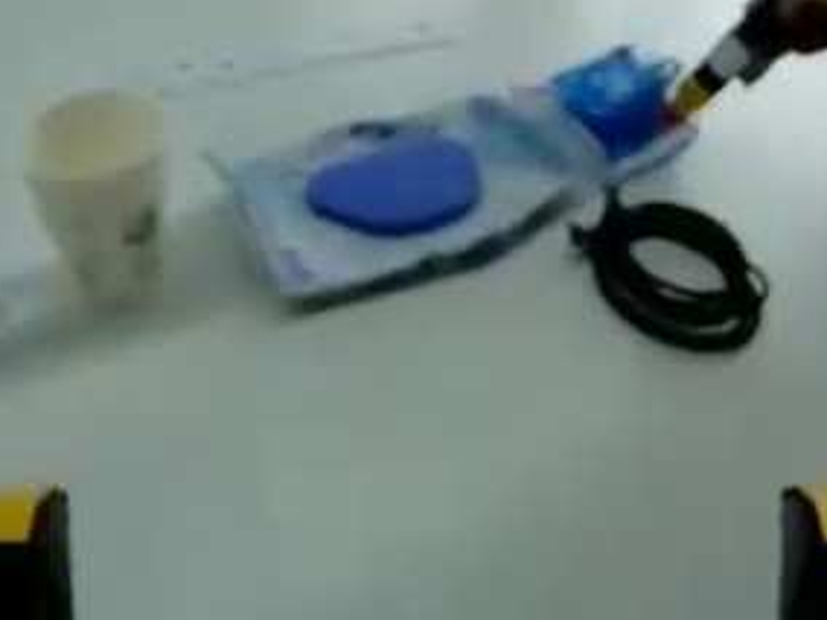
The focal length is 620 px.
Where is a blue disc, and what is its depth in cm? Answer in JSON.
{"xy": [412, 184], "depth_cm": 35.2}
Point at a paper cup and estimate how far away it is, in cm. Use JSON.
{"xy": [94, 149], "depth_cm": 24.0}
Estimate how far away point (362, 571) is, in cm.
19.4
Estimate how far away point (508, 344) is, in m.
0.29
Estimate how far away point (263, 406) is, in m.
0.24
